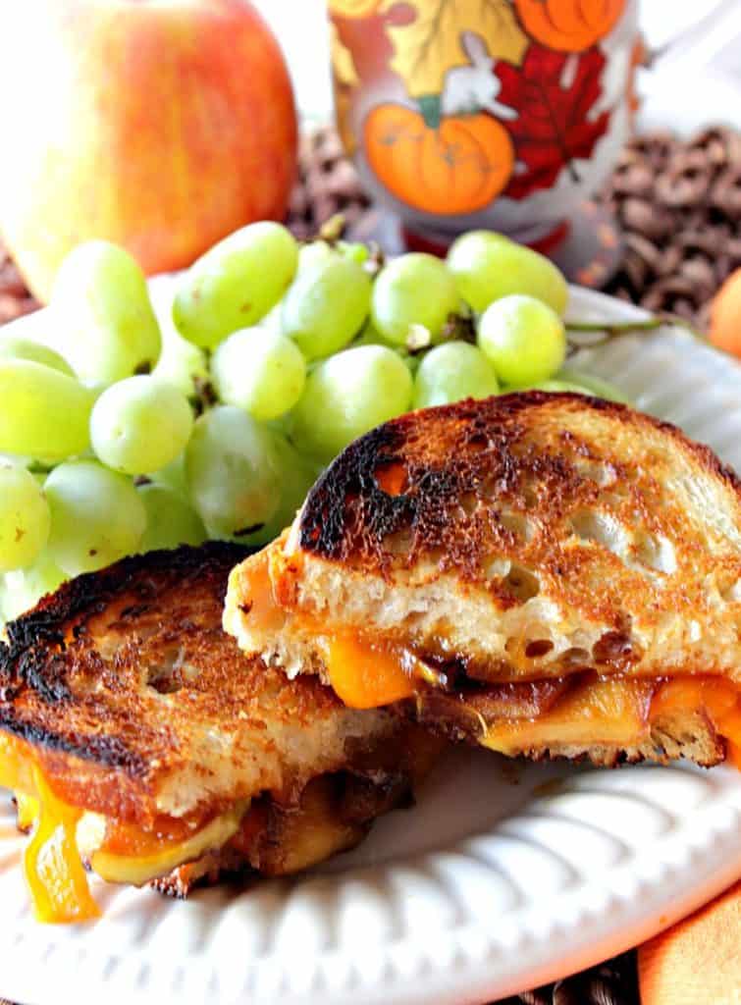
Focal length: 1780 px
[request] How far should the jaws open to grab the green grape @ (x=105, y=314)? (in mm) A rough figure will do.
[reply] approx. 17 mm
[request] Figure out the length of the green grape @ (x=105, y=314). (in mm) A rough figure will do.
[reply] approx. 26 mm
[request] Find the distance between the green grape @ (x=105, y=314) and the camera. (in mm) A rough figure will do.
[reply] approx. 324 mm
